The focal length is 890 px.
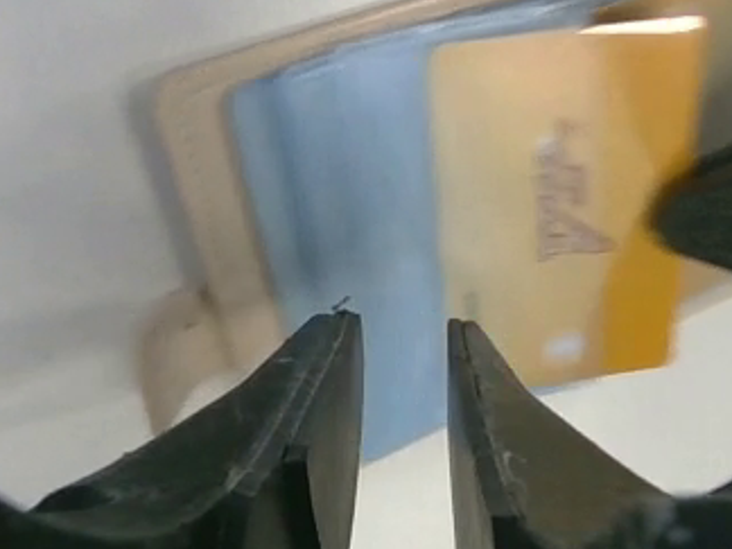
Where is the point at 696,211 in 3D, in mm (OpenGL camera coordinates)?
(67, 13, -176)

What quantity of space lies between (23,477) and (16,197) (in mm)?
58

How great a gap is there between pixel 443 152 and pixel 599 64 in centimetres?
3.5

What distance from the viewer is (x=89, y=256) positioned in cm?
16.0

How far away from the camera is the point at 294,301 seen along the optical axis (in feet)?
0.587

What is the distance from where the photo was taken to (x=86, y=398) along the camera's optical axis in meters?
0.173

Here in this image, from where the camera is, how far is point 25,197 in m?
0.151

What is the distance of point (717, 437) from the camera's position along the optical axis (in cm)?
27.3

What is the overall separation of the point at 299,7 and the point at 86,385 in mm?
81

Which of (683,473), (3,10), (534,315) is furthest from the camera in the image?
(683,473)

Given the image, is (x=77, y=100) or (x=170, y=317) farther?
(x=170, y=317)

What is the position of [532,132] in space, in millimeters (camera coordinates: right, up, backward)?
(33, 29, -175)

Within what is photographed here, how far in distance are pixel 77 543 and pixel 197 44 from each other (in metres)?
0.121

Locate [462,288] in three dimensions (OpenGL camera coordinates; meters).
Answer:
(0.021, -0.003, -0.192)

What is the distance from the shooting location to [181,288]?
0.170 metres

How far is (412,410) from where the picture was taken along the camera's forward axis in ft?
0.672

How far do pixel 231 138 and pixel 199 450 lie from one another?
0.082 m

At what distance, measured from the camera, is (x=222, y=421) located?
0.097 meters

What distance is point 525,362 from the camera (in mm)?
204

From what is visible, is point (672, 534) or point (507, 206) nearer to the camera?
point (672, 534)

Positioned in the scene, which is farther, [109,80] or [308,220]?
[308,220]

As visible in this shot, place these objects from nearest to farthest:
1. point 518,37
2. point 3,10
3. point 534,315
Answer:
point 3,10 → point 518,37 → point 534,315
